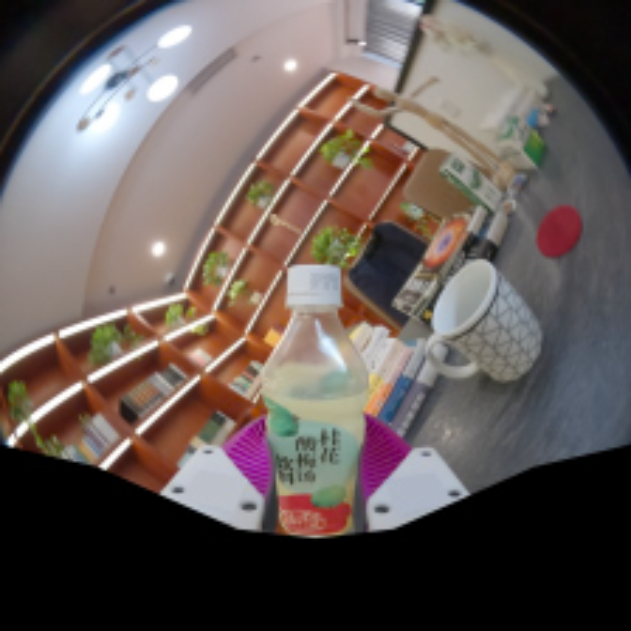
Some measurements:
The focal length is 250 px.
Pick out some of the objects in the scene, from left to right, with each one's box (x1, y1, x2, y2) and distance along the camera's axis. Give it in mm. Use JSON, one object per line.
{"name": "wooden bookshelf", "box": [0, 73, 423, 493], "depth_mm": 2613}
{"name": "ceiling light fixture", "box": [152, 242, 166, 256], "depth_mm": 1956}
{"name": "green potted plant", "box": [166, 304, 186, 330], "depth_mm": 2065}
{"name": "book", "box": [189, 349, 214, 369], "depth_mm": 2041}
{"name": "green potted plant", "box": [203, 251, 231, 287], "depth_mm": 2348}
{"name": "green potted plant", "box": [228, 279, 262, 307], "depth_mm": 2448}
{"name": "green potted plant", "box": [245, 180, 276, 208], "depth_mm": 2228}
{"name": "green potted plant", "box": [310, 225, 361, 268], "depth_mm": 2203}
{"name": "green potted plant", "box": [318, 130, 372, 169], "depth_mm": 2028}
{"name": "book", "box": [366, 344, 414, 417], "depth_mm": 313}
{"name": "book", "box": [377, 338, 425, 423], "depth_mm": 302}
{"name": "book", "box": [392, 344, 448, 437], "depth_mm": 293}
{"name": "white patterned mug", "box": [425, 259, 544, 383], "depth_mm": 152}
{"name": "green white box", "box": [439, 155, 501, 211], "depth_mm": 336}

